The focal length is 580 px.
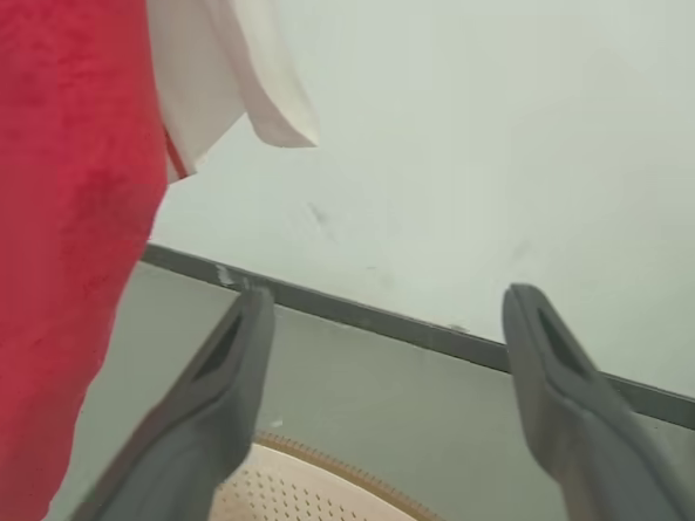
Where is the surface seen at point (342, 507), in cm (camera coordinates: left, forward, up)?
(0.2, 48.4, -21.2)

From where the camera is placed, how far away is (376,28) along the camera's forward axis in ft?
1.84

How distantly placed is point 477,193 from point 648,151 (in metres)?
0.17

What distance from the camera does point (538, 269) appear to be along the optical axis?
61.6cm

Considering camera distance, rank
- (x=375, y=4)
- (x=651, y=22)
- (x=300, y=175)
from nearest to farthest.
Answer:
1. (x=651, y=22)
2. (x=375, y=4)
3. (x=300, y=175)

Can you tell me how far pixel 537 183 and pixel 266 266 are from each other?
42.5 centimetres

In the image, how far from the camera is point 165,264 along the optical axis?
0.98 m

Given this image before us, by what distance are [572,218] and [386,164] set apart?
0.20 m

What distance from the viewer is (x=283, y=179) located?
0.73 m

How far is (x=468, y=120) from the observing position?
1.852 feet

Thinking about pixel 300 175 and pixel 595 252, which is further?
pixel 300 175

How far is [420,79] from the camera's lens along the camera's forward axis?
22.33 inches

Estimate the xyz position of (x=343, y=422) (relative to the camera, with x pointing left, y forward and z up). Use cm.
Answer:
(0.1, 69.5, -19.8)

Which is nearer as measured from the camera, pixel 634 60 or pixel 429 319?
pixel 634 60

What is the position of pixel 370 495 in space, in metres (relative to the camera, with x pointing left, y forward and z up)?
(-0.020, 0.453, -0.189)

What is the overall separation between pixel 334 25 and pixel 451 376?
442 millimetres

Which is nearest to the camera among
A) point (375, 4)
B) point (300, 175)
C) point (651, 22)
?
point (651, 22)

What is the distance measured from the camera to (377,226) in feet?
2.29

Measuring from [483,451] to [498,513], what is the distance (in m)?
0.08

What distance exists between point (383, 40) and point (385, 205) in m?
0.19

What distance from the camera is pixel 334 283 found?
2.608ft

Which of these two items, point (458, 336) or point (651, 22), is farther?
point (458, 336)

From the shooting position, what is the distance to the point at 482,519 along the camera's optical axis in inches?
22.70
